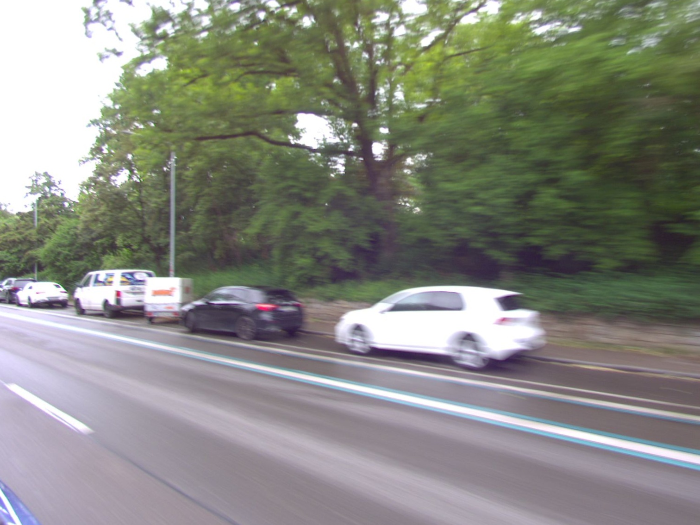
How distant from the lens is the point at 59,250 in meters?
33.4

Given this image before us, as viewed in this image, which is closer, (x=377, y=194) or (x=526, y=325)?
(x=526, y=325)

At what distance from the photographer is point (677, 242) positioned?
42.6 feet

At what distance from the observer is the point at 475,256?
13959mm

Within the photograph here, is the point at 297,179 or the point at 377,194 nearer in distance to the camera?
the point at 297,179

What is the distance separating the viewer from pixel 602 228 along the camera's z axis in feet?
36.5

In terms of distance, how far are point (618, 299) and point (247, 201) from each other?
61.5 feet

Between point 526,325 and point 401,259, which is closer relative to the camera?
point 526,325

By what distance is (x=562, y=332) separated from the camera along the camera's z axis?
10722mm

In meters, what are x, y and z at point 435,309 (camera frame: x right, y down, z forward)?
(1.67, 0.88, 8.92)

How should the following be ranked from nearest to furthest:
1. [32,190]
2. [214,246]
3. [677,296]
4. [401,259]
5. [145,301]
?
[677,296]
[145,301]
[401,259]
[214,246]
[32,190]

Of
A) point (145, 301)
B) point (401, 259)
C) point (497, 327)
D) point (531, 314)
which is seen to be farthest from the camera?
point (401, 259)

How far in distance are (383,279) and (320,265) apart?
2490 millimetres

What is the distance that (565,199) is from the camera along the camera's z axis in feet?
36.9

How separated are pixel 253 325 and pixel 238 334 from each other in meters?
0.60

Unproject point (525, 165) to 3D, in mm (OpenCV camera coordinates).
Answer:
(4255, -2293, 11019)

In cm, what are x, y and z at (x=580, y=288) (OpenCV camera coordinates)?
(563, 61, 1106)

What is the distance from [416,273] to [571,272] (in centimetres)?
525

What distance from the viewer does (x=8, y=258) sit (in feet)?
151

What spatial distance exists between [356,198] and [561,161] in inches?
336

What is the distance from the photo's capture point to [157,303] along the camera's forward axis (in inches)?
654

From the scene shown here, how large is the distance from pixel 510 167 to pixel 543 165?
31.1 inches

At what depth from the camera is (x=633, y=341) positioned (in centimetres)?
971
